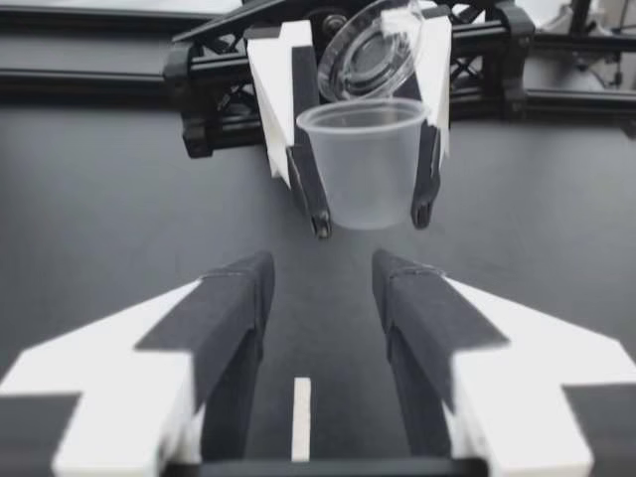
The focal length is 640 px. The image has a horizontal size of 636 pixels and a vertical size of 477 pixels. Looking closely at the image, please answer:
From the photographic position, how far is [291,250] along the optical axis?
0.442 meters

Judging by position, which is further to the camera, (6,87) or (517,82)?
(6,87)

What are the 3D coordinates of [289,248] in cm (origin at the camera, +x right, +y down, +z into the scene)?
(-3.4, 1.0, 44.4)

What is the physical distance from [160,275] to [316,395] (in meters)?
0.140

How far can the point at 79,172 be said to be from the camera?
1.667 ft

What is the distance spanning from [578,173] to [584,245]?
0.100m

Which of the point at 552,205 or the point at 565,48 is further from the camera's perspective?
the point at 565,48

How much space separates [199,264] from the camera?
428mm

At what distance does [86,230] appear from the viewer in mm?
452

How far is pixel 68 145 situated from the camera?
21.20 inches

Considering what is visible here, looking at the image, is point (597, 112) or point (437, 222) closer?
point (437, 222)

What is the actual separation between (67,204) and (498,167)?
347 millimetres

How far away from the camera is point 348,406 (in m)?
0.343

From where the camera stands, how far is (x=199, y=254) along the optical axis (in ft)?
1.429

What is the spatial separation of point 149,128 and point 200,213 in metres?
0.139

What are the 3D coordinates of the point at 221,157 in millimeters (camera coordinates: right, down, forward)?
(-98, -65, 534)

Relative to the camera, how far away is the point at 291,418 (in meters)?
0.336
